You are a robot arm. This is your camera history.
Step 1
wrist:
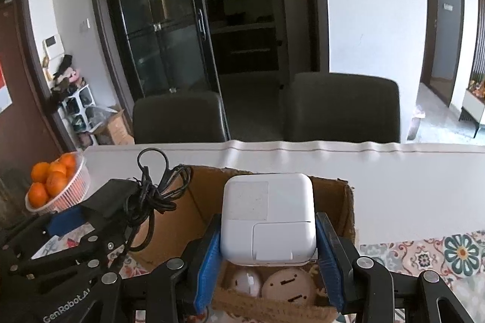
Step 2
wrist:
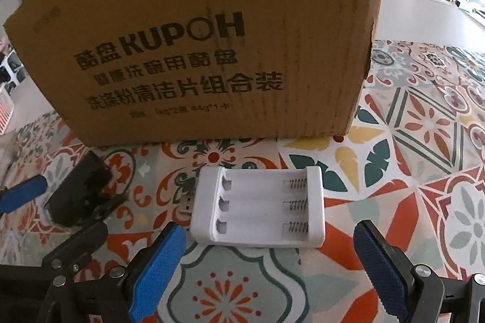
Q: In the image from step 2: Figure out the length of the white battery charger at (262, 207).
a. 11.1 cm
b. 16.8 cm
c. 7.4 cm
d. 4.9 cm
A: c. 7.4 cm
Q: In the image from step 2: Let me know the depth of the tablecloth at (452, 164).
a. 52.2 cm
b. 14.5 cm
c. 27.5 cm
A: b. 14.5 cm
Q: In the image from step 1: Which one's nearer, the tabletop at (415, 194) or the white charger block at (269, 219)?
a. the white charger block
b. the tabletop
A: a. the white charger block
